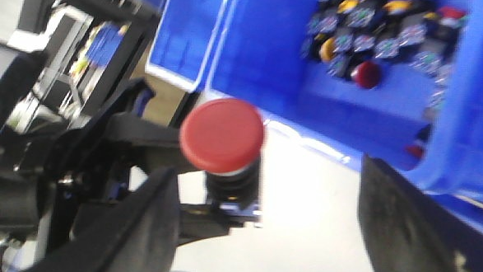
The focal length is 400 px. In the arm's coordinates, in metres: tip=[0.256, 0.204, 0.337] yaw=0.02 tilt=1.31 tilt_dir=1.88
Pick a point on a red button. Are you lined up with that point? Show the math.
Red button: pixel (222, 133)
Going straight down, the gripper lands: below the picture
Gap right in the picture ≈ -0.040 m
Gap up in the picture ≈ 0.051 m
Picture right, in the arm's axes = (cos(yaw), sin(yaw)) = (cos(0.02), sin(0.02)) = (1.000, 0.020)
Picture up, in the arm's axes = (-sin(yaw), cos(yaw)) = (-0.020, 1.000)
Move = gap right × picture right + gap up × picture up = -0.040 × (1.000, 0.020) + 0.051 × (-0.020, 1.000) = (-0.041, 0.050) m
Target = tip + move = (0.256, 0.204) + (-0.041, 0.050) = (0.215, 0.254) m
Length of the move = √((-0.041)² + 0.050²) = 0.065 m
Lined up (within 0.02 m)? 0.065 ≥ 0.02, so no
